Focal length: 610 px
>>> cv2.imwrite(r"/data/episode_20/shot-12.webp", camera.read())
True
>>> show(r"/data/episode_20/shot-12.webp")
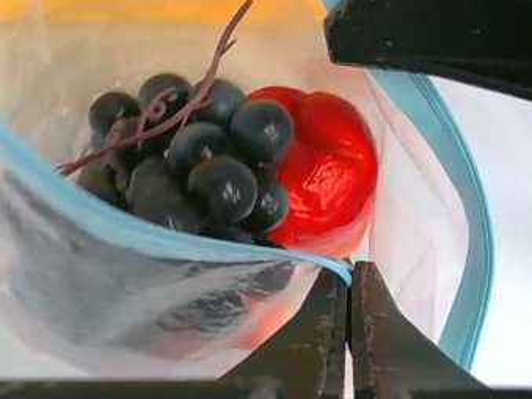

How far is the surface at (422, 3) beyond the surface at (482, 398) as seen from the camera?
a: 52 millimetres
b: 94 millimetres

b

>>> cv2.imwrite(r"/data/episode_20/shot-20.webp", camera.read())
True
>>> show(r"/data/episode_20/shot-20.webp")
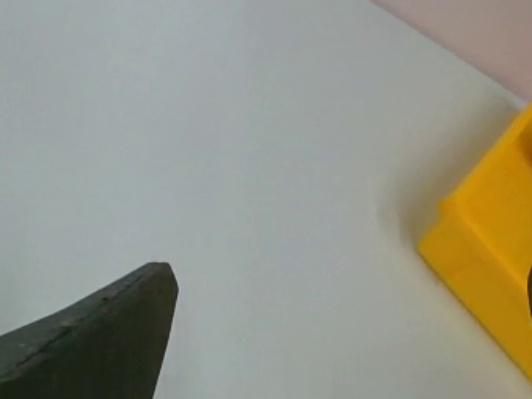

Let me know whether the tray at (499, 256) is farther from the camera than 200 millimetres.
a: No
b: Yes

b

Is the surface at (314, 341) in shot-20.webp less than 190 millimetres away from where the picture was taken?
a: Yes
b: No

b

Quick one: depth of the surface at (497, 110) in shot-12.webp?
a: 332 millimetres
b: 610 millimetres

a

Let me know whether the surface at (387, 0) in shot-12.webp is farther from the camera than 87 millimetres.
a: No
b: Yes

b

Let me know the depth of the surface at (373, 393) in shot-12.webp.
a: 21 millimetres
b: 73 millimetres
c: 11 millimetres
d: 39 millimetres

b

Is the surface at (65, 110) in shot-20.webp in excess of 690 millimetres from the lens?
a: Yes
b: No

b

